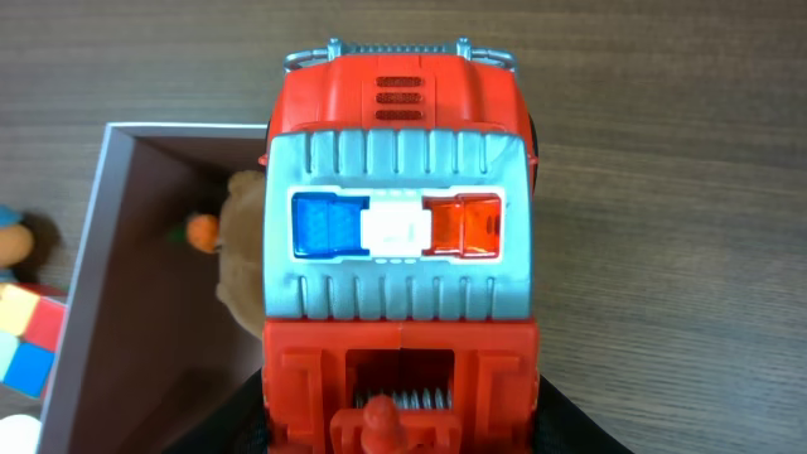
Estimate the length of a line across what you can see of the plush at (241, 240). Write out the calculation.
Real size ≈ 7.7 cm
Edge pixels: (240, 323), (242, 171)
Size in the image = √((242 − 240)² + (323 − 171)²) = 152 px
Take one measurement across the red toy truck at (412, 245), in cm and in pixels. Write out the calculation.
Real size ≈ 4.4 cm
Edge pixels: (264, 245), (531, 245)
Size in the image = 531 − 264 = 267 px
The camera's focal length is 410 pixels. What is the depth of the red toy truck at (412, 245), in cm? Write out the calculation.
Distance from the camera = focal length × real size ÷ size in the image = 410 × 4.4 ÷ 267 = 6.8 cm
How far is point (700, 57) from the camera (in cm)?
25.4
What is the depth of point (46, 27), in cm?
33.0
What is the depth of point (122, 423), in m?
0.20
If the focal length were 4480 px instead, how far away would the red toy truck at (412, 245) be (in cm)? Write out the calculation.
Distance from the camera = focal length × real size ÷ size in the image = 4480 × 4.4 ÷ 267 = 73.8 cm
